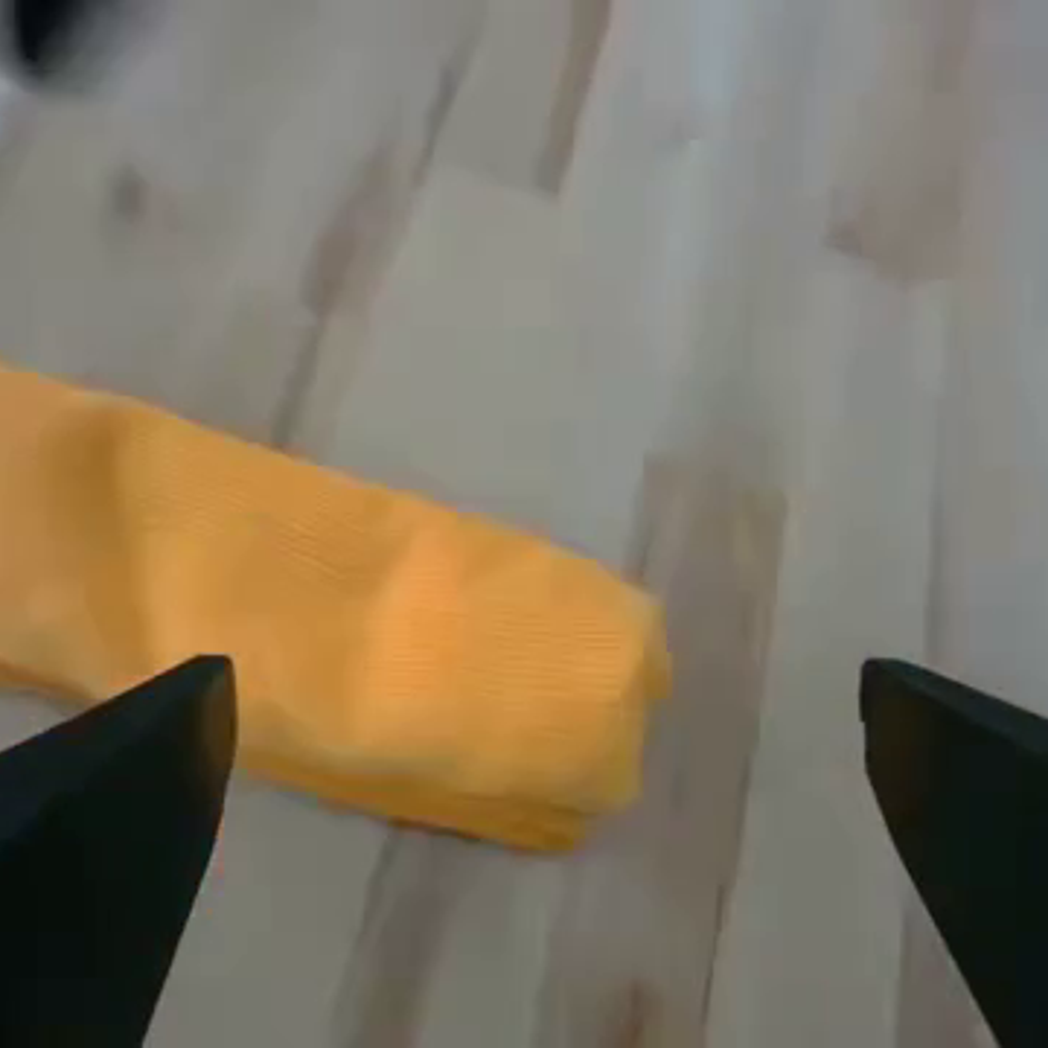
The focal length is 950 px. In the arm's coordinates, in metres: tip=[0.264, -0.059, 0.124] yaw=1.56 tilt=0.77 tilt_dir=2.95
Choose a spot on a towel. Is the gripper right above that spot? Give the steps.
Towel: pixel (59, 540)
Going straight down, the gripper lands at: (427, 817)
Error right in the picture ≈ -0.085 m
Error up in the picture ≈ 0.054 m
Picture right, in the arm's axes = (cos(yaw), sin(yaw)) = (cos(1.56), sin(1.56)) = (0.011, 1.000)
Picture up, in the arm's axes = (-sin(yaw), cos(yaw)) = (-1.000, 0.011)
Move = error right * picture right + error up * picture up = -0.085 * (0.011, 1.000) + 0.054 * (-1.000, 0.011) = (-0.055, -0.084) m
New position = tip + move = (0.264, -0.059) + (-0.055, -0.084) = (0.209, -0.143) m
Distance to move = sqrt((-0.055)^2 + (-0.084)^2) = 0.100 m
Lined up (within 0.02 m)? 0.100 >= 0.02, so no
